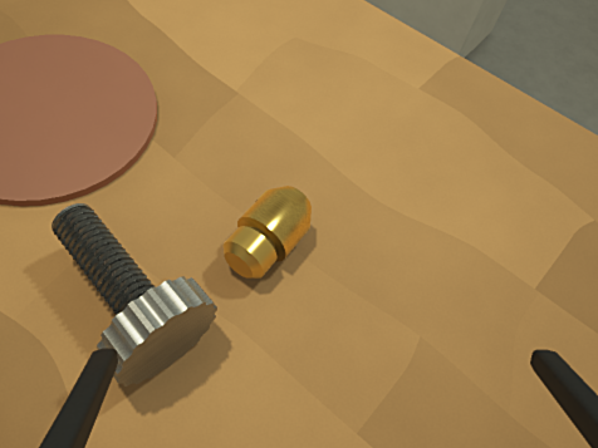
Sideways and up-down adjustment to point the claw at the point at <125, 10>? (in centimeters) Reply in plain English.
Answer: 8.5 cm to the left and 7.3 cm up should do it.
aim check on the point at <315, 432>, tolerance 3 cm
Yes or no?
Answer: no
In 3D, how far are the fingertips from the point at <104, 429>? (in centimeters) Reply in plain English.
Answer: roughly 9.7 cm
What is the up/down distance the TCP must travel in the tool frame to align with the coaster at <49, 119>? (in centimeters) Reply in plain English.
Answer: Shift 2.7 cm up to line up.
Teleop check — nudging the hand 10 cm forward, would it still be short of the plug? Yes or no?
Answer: no
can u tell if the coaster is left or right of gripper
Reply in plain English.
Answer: Left, that's it.
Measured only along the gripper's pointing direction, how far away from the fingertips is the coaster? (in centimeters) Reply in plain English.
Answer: Approx. 14.2 cm.
